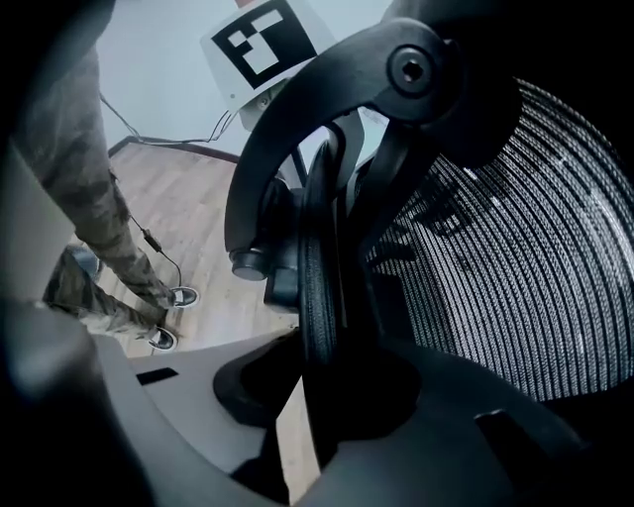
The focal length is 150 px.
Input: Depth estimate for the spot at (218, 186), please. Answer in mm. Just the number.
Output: 1066
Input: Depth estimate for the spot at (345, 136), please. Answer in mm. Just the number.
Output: 127
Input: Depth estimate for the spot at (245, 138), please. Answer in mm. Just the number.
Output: 1148
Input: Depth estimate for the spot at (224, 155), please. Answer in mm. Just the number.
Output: 1224
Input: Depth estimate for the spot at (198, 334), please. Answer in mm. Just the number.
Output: 580
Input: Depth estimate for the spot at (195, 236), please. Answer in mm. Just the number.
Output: 803
